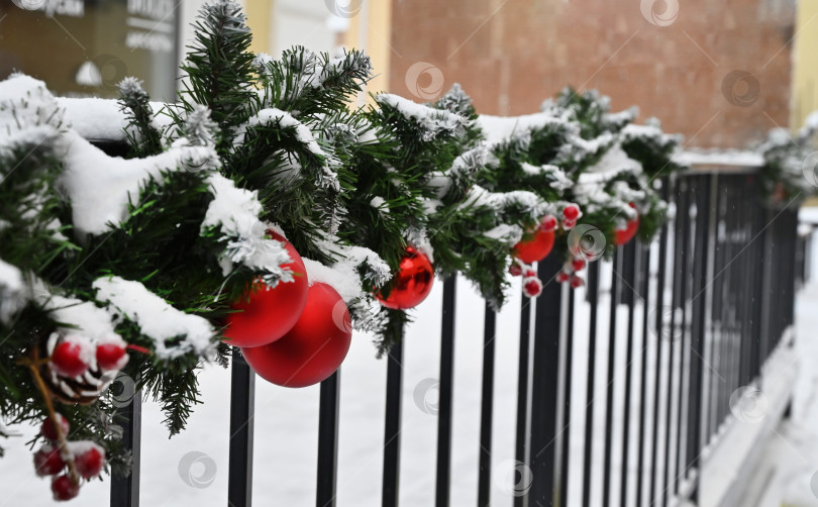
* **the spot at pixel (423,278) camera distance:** 1.2 metres
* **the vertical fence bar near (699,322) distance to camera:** 3.2 metres
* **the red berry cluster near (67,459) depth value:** 0.8 metres
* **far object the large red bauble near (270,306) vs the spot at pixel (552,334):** The spot at pixel (552,334)
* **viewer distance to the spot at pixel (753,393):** 4.0 metres
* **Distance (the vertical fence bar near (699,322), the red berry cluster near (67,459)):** 2.6 metres
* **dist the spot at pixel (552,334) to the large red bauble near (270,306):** 1.1 metres
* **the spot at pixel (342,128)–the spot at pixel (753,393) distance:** 3.3 metres
